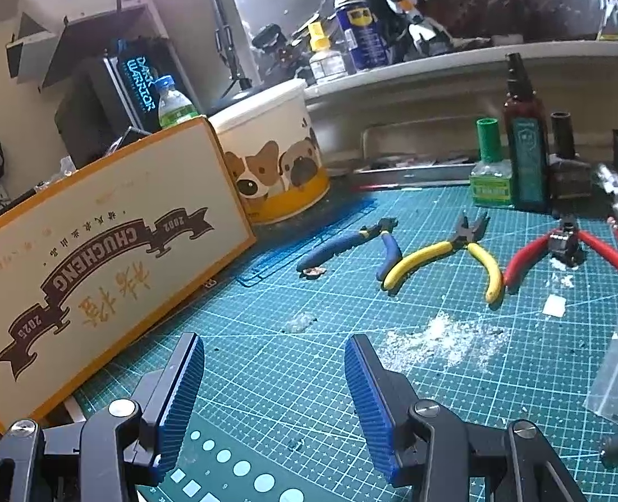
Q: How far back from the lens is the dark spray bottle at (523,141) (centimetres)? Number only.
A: 23.6
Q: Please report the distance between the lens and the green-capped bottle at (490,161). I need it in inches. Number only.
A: 11.1
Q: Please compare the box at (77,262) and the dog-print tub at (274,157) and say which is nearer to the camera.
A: box
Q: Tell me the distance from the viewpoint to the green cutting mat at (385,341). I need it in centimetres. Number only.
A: 19.5
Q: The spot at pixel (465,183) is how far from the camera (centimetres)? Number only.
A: 35.3
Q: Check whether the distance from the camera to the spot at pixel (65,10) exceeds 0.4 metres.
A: Yep.
